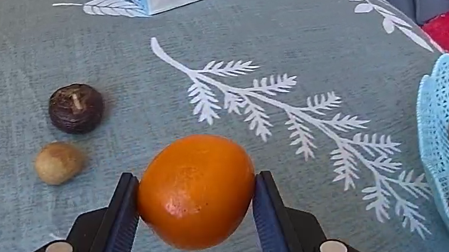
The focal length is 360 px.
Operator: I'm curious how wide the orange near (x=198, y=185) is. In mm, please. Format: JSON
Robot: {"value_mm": 35}
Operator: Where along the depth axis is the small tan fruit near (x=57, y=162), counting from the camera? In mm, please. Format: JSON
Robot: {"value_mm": 197}
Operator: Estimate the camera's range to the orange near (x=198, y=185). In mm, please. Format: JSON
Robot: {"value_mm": 106}
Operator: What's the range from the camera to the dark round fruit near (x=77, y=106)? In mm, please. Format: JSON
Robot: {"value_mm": 231}
